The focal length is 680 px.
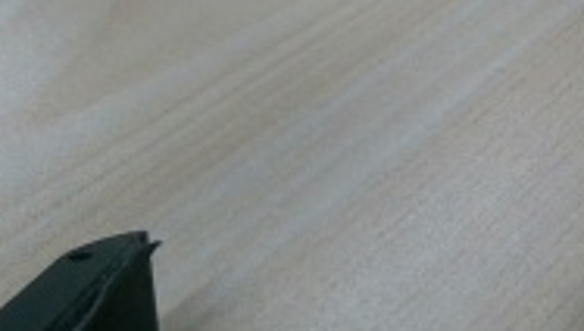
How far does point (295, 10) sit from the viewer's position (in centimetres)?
14.8

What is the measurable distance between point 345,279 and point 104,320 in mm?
47

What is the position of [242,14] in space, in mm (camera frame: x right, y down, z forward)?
(-10, -32, 148)

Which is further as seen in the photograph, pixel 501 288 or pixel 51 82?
pixel 51 82

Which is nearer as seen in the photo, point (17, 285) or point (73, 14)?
point (17, 285)

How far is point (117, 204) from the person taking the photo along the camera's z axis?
0.125m

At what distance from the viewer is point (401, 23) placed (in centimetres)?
14.4

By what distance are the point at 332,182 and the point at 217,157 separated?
2.2 centimetres

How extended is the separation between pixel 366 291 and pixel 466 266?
0.018m

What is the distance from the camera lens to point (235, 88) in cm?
13.7

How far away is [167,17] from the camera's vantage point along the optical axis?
15.0 centimetres

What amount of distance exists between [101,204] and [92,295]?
0.049 meters

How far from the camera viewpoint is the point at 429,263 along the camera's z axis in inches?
4.44

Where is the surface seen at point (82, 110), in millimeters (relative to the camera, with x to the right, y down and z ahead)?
(-40, -10, 137)

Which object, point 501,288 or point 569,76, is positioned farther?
point 569,76

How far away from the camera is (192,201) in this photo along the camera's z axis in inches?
4.87

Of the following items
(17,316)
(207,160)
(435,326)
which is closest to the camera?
(17,316)

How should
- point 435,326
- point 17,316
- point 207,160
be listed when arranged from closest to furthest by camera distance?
1. point 17,316
2. point 435,326
3. point 207,160

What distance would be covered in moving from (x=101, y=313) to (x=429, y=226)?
0.061m

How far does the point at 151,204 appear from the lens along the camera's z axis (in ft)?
0.407

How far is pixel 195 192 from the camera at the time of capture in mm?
125

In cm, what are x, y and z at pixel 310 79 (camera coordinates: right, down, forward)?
(0.4, -1.7, 13.7)
